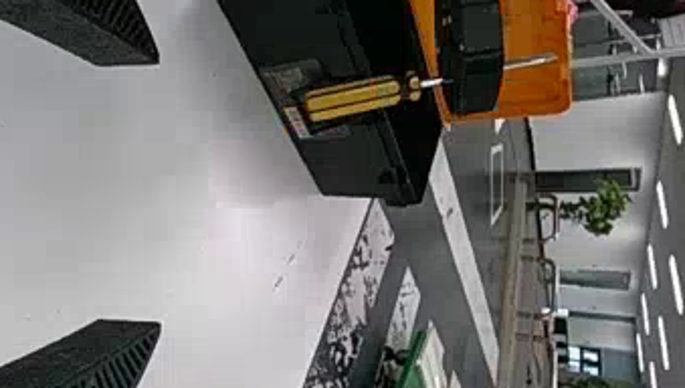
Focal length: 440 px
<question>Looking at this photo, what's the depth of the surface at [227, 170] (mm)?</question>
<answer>472mm</answer>
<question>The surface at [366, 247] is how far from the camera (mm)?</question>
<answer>2565mm</answer>
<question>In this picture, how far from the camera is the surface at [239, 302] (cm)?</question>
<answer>48.7cm</answer>
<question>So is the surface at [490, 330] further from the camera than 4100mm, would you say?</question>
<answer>Yes</answer>
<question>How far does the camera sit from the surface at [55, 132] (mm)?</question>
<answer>309mm</answer>
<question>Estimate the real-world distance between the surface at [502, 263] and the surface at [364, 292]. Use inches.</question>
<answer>203.1in</answer>
